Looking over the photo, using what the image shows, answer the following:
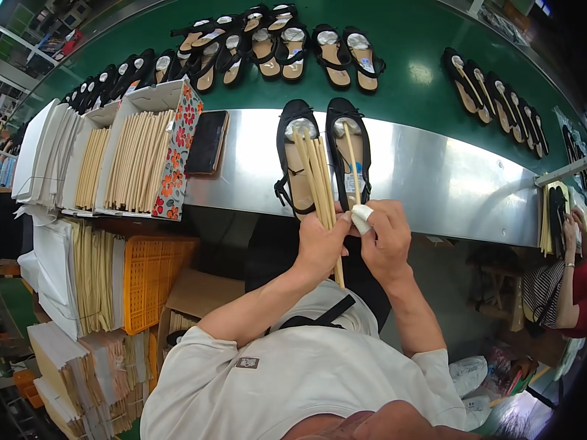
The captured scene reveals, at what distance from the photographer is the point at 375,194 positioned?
4.784 ft

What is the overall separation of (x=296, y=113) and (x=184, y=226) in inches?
43.75

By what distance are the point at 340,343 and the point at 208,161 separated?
0.480 m

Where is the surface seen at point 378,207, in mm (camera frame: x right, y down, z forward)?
(125, -17, 316)

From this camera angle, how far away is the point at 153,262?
2.623ft

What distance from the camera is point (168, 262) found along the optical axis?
3.055 ft

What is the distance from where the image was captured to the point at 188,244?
3.598ft

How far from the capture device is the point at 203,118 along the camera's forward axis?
0.485 m

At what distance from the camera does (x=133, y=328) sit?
666mm

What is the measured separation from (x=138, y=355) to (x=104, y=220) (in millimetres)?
673

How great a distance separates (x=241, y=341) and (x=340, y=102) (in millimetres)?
501

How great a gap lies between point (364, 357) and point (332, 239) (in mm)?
185

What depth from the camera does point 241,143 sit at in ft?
4.890

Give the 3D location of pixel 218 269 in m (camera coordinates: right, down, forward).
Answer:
(-0.437, 0.295, 1.254)

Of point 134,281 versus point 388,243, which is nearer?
point 388,243

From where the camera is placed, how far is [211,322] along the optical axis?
1.094 feet

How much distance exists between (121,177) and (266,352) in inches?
19.04

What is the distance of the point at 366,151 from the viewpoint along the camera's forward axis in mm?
416

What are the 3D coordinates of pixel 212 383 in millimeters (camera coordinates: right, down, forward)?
(-89, 193, 200)
